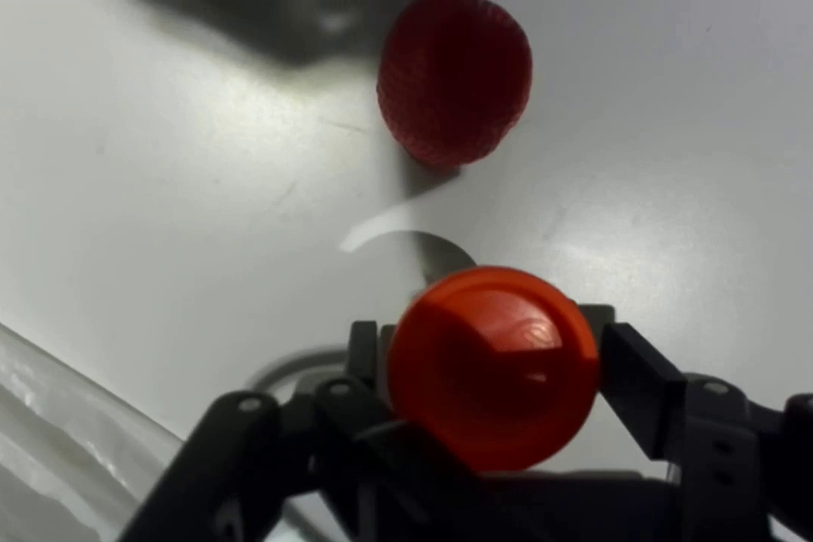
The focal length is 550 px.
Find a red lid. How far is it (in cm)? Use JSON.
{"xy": [492, 354], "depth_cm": 13.6}
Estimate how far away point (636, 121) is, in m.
0.18
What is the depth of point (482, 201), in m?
0.18
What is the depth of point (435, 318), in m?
0.14
